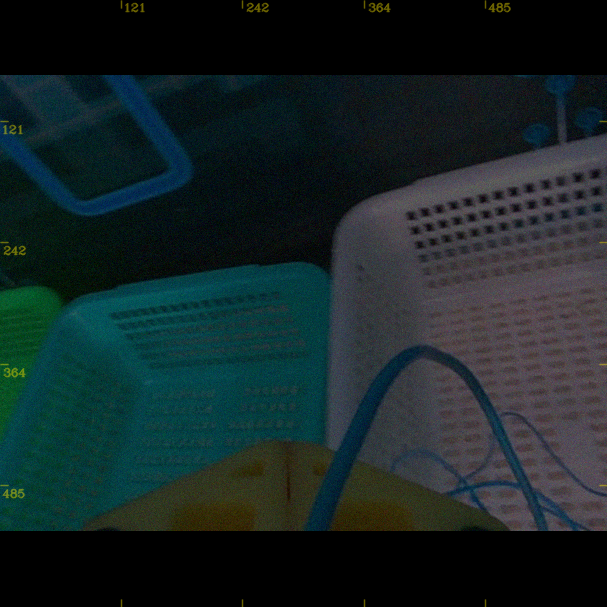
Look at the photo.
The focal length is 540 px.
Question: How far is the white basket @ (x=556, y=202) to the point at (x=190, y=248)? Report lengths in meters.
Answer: 0.315

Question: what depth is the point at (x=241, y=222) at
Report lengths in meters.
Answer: 0.485

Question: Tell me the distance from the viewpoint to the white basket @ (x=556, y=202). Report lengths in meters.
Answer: 0.382

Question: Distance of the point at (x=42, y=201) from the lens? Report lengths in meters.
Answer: 0.463

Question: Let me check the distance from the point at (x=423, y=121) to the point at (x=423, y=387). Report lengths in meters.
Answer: 0.200

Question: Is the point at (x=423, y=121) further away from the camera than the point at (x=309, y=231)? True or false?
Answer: false

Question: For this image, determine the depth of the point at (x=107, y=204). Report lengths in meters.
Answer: 0.465

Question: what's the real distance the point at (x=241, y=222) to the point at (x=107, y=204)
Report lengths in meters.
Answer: 0.119

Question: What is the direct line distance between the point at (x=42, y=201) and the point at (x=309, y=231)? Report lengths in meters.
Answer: 0.239

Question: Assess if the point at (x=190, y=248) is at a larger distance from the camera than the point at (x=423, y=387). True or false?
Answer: true

